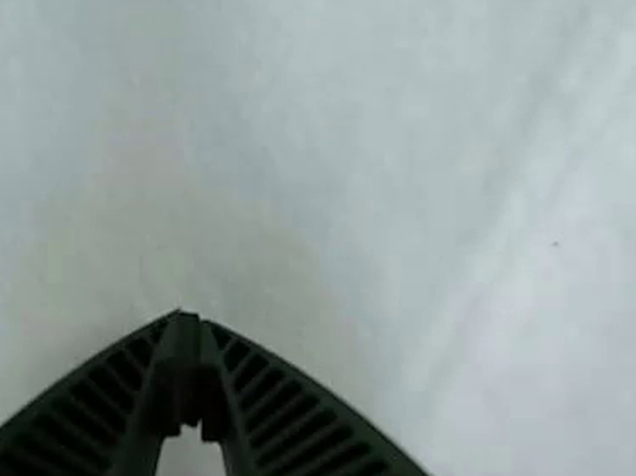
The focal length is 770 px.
For this image, determine the depth of the surface at (291, 395). (in millimeters) Answer in JSON. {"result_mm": 111}
For this image, determine the depth of the surface at (114, 63). (in millimeters) Answer in JSON. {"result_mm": 158}
For this image, determine the depth of the surface at (408, 255). (in millimeters) Answer in JSON. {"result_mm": 140}
For this image, determine the depth of the surface at (488, 70). (in millimeters) Answer in JSON. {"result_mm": 140}
For this image, determine the depth of the surface at (487, 454). (in millimeters) Answer in JSON. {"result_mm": 134}
For this image, determine the depth of the surface at (138, 419). (in millimeters) Answer in JSON. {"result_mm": 101}
